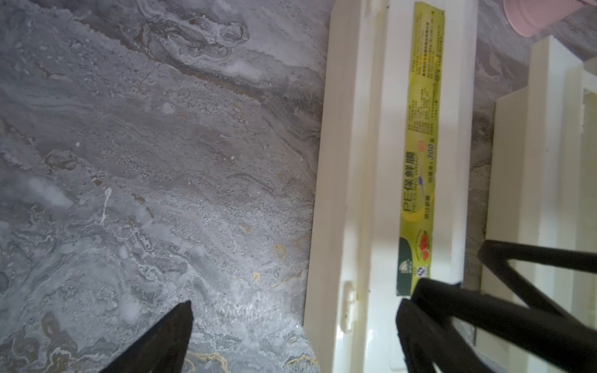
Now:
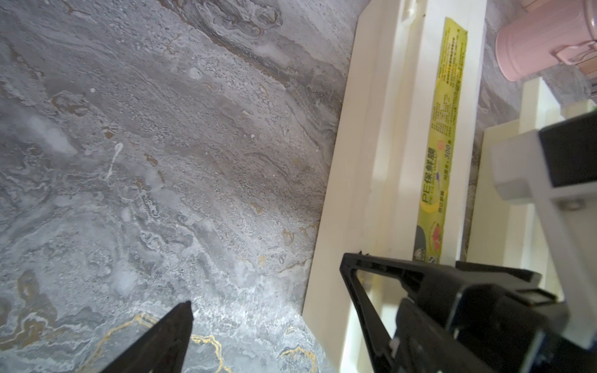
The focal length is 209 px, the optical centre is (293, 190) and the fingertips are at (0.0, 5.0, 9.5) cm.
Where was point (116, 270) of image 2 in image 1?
[122, 303]
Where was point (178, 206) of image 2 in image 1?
[169, 238]
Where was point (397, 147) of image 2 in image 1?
[369, 161]
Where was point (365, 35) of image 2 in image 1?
[337, 31]
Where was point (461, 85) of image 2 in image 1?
[441, 73]
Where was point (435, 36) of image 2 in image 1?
[403, 29]
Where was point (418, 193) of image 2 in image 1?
[397, 204]
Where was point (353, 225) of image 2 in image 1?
[335, 242]
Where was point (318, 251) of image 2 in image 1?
[312, 262]
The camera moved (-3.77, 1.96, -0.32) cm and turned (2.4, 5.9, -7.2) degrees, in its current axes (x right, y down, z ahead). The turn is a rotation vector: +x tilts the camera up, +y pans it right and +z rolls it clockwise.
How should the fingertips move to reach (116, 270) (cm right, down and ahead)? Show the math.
Same point in image 1: (122, 303)
Lens distortion: small
Corrected for the turn = (122, 303) rotated by (-2.4, -5.9, 7.2) degrees = (62, 300)
Disparity in x = 62 - 116 = -54 px
Pixels from centre = 62 - 293 = -231 px
Depth = (focal length * move right - pixels from centre * move ahead) / disparity = (209 * (-3.77) - (-231) * (-0.32)) / (-54) = (-787.93 - 73.92) / (-54) = -861.85 / (-54) = 16.0 cm
Right of the camera ≈ -13.5 cm
Down from the camera ≈ 5.7 cm
Offset = (right, down, depth) - fingertips = (-13.5, 5.7, 16.0) - (0.0, 5.0, 9.5) = (-13.5, 0.7, 6.5) cm
Between the fingers? no
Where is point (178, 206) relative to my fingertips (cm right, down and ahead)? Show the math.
Same point in image 1: (169, 238)
Lens distortion: small
Corrected for the turn = (169, 238) rotated by (-2.4, -5.9, 7.2) degrees = (130, 232)
Disparity in x = 130 - 178 = -48 px
Pixels from centre = 130 - 293 = -163 px
Depth = (focal length * move right - pixels from centre * move ahead) / disparity = (209 * (-3.77) - (-163) * (-0.32)) / (-48) = (-787.93 - 52.16) / (-48) = -840.09 / (-48) = 17.5 cm
Right of the camera = (x - centre x) * depth / focal length = (178 - 293) * 17.5 / 209 = -9.6 cm
Down from the camera = (y - centre y) * depth / focal length = (206 - 190) * 17.5 / 209 = 1.3 cm
Offset = (right, down, depth) - fingertips = (-9.6, 1.3, 17.5) - (0.0, 5.0, 9.5) = (-9.6, -3.7, 8.0) cm
Between the fingers? no
